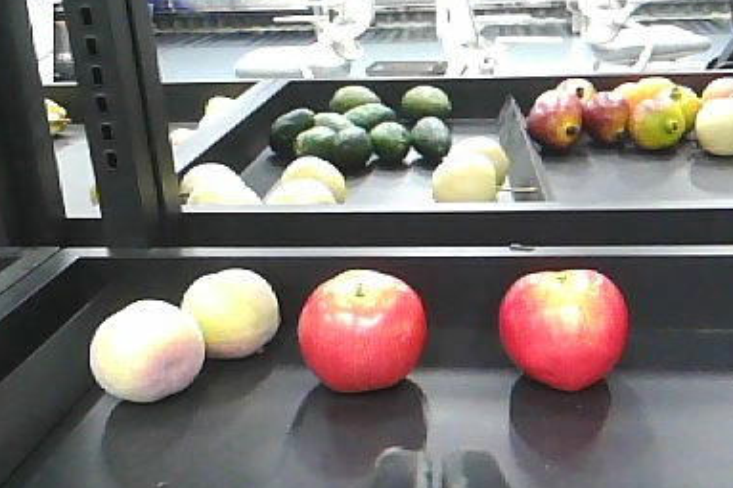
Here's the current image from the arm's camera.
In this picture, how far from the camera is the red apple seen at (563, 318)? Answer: about 69.2 cm
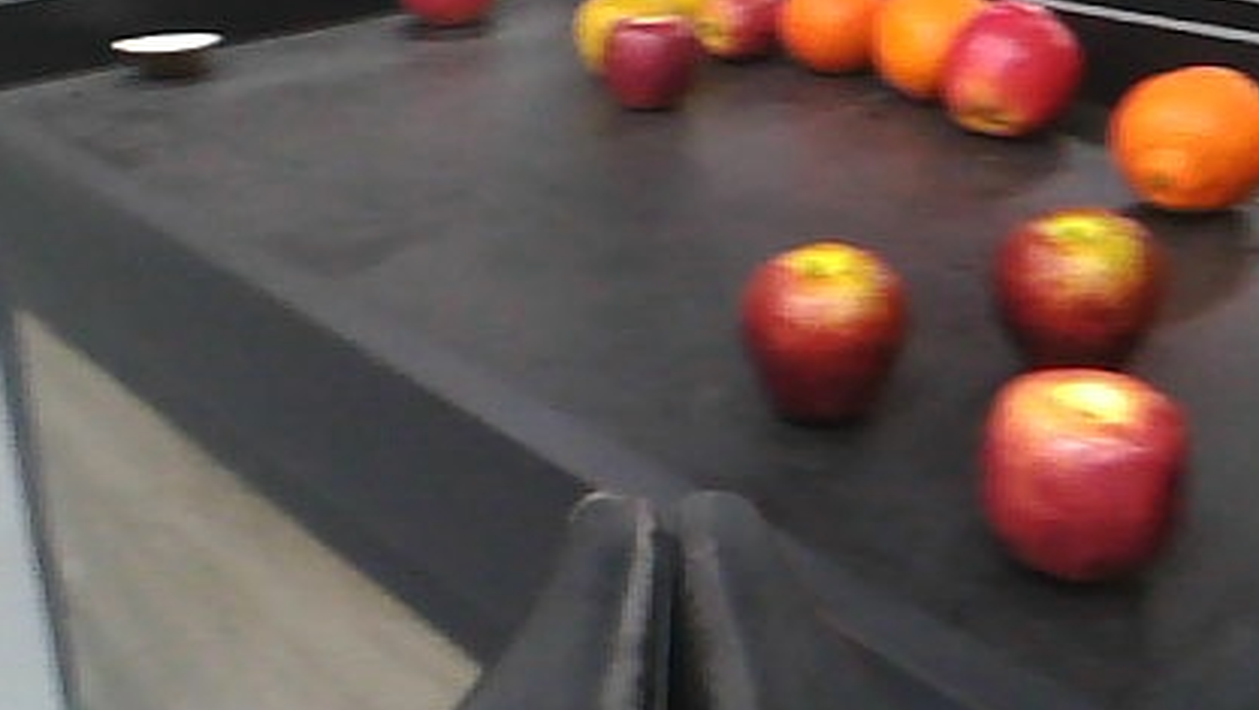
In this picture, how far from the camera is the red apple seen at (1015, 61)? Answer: about 105.9 cm
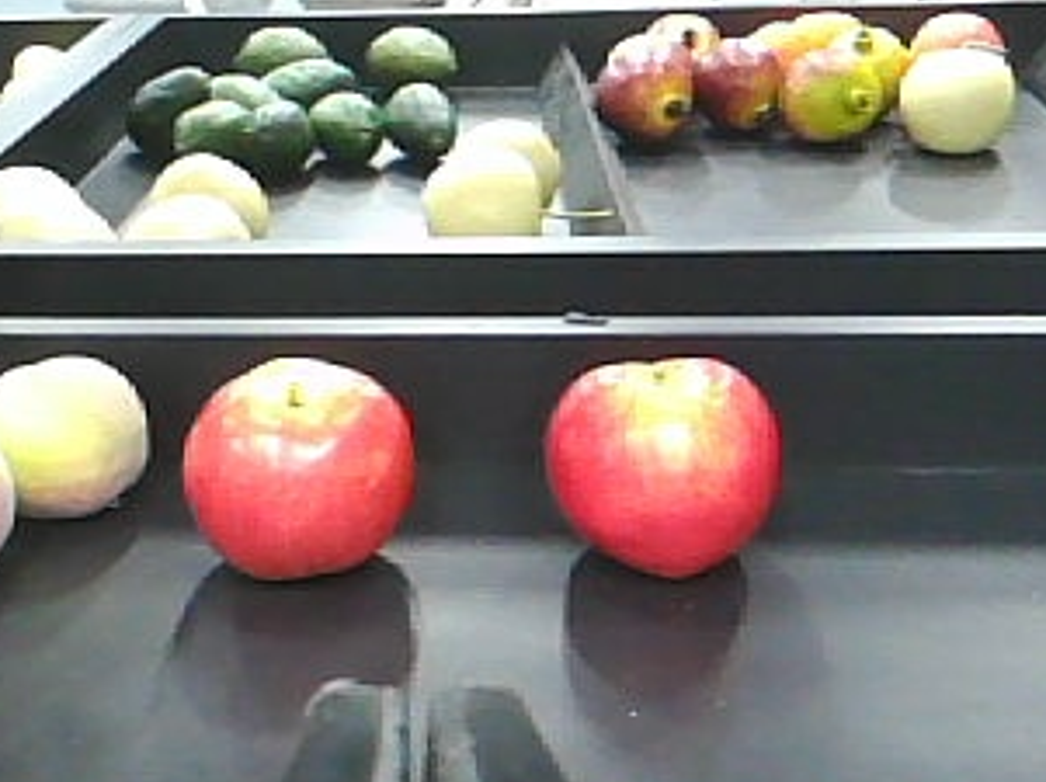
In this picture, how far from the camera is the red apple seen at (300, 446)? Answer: about 70.3 cm
